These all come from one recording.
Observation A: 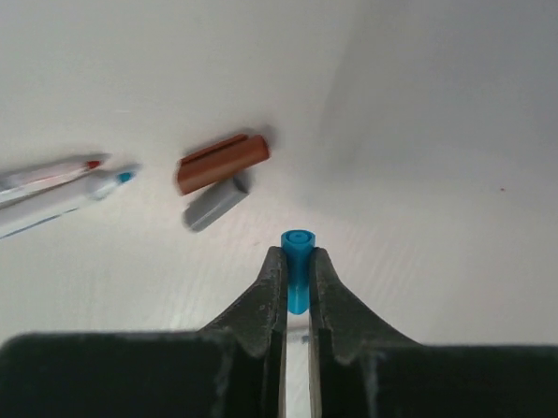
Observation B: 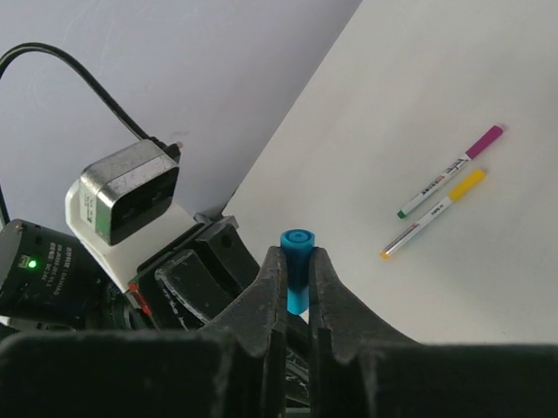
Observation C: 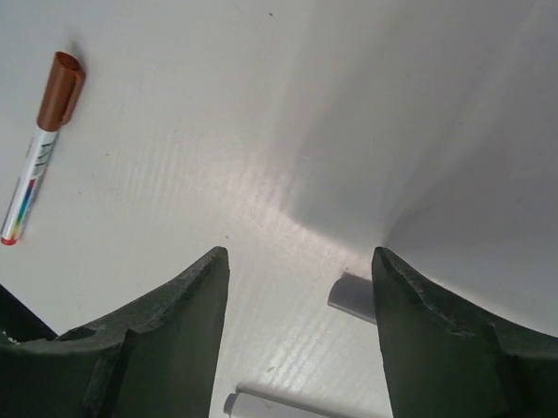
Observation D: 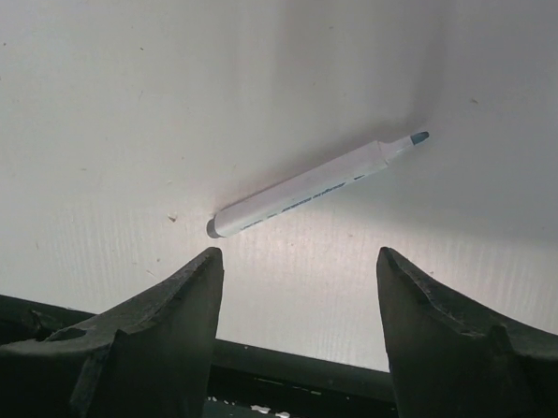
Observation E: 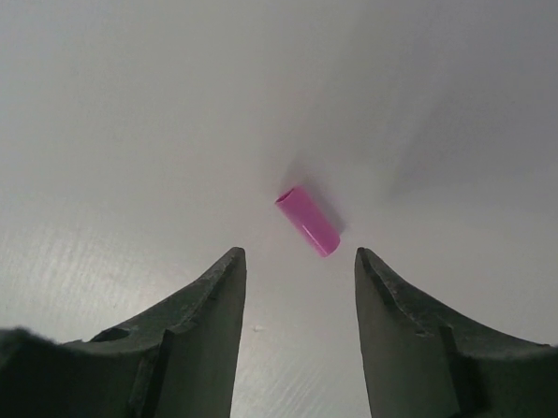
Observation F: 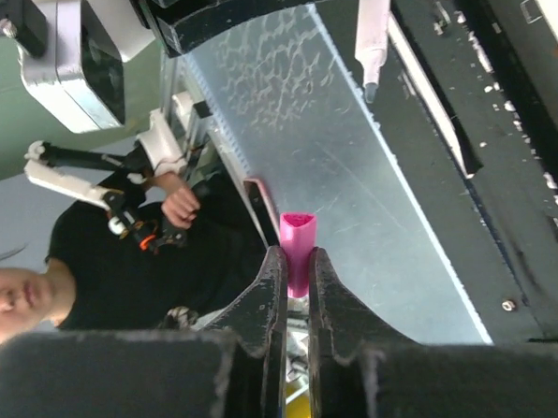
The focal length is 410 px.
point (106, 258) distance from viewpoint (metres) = 0.967
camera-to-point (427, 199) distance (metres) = 0.335
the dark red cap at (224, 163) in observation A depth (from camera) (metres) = 0.172
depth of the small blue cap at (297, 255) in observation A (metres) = 0.131
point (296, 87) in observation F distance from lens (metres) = 0.443
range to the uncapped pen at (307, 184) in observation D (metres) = 0.183
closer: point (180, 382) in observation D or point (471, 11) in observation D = point (180, 382) in observation D
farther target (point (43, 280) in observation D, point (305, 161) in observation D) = point (43, 280) in observation D
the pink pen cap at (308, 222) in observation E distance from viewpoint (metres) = 0.169
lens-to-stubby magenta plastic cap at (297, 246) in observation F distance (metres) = 0.135
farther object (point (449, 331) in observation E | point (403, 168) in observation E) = point (403, 168) in observation E
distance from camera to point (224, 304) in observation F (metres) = 1.036
